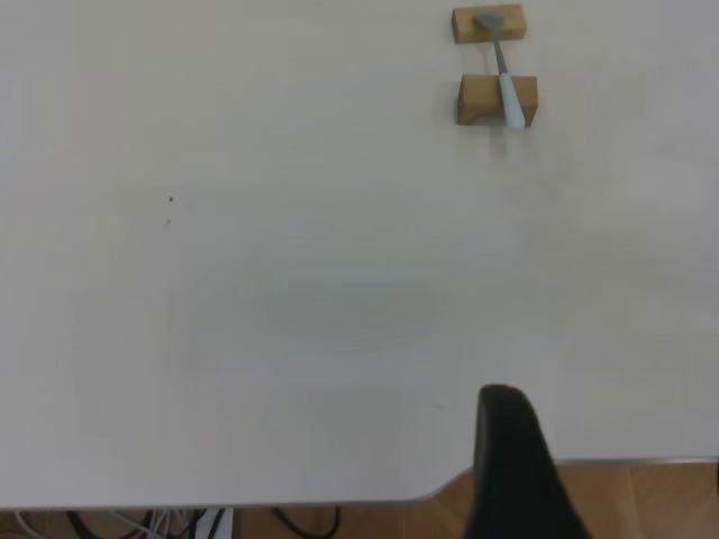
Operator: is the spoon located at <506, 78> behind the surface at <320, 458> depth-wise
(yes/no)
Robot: Yes.
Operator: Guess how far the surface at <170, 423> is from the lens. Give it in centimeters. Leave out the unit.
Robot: 46.6
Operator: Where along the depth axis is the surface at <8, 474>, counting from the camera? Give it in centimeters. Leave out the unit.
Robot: 45.2
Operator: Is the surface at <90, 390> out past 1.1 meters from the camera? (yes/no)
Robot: No.
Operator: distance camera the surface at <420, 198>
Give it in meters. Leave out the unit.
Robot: 0.546
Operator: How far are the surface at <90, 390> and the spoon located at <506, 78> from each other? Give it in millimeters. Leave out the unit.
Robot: 390
